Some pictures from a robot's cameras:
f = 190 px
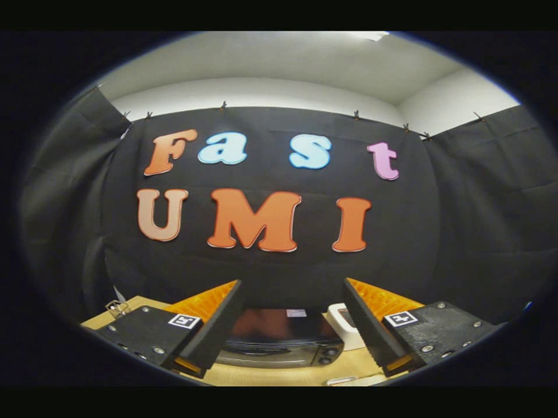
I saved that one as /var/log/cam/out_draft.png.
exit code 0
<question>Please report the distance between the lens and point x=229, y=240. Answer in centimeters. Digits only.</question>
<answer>70.7</answer>
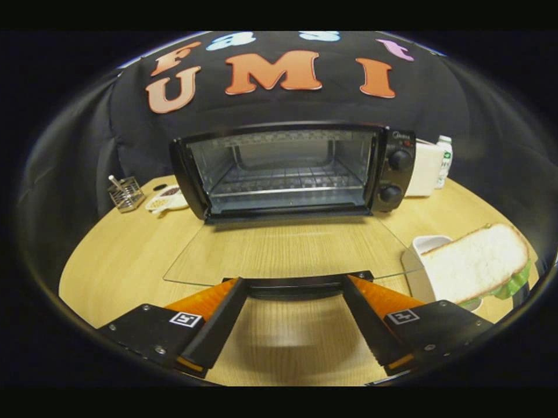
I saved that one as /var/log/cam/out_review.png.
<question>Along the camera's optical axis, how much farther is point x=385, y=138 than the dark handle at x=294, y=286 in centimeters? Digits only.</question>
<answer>4.6</answer>
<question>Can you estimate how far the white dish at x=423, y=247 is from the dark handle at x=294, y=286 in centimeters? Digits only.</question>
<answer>17.9</answer>
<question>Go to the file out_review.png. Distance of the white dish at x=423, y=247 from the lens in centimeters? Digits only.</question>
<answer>19.6</answer>
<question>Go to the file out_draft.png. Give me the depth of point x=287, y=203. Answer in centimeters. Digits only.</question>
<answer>73.2</answer>
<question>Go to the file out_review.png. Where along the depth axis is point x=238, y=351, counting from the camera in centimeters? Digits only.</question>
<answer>13.5</answer>
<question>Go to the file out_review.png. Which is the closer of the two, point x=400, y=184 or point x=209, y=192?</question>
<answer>point x=400, y=184</answer>
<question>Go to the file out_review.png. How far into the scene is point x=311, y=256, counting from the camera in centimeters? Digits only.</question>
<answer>25.4</answer>
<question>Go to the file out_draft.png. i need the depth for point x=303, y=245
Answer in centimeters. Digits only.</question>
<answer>71.2</answer>
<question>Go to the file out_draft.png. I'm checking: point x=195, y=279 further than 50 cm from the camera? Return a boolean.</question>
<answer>true</answer>
